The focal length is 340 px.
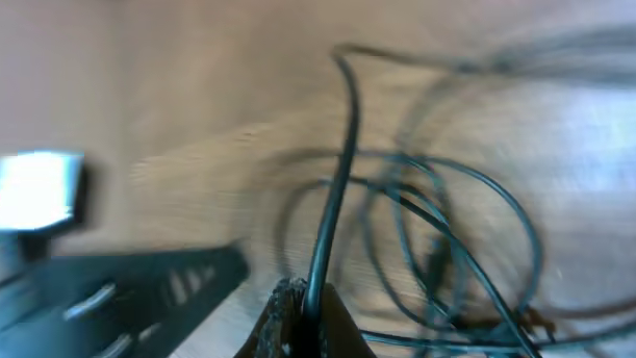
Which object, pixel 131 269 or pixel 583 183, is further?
pixel 583 183

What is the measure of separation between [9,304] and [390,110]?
23.3 centimetres

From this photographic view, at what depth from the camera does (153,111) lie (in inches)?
24.81

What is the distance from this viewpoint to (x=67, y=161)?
0.179 meters

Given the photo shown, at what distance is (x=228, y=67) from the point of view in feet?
1.381

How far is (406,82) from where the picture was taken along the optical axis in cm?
24.0

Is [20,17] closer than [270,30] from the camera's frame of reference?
No

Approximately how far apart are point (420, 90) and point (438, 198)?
0.075 m

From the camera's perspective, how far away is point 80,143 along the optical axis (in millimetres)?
700

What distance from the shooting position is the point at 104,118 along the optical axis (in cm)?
73.5

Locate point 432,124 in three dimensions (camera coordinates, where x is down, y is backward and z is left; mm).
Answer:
(-37, -227, -77)

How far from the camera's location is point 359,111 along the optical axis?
271 millimetres

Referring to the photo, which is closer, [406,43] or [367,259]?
[406,43]

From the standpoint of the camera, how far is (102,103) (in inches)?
28.97

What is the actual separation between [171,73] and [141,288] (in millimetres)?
507

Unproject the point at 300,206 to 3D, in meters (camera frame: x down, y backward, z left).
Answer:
(0.027, -0.329, 0.017)

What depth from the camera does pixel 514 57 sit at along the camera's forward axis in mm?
189

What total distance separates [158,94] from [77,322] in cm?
55.9

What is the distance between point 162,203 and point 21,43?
430 mm

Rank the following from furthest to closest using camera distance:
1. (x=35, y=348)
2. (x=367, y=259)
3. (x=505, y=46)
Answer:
(x=367, y=259) > (x=505, y=46) > (x=35, y=348)

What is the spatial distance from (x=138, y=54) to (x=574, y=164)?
76.3cm

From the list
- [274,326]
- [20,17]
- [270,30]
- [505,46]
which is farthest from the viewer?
[20,17]

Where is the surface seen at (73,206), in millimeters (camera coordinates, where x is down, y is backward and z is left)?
(15, -181, 133)
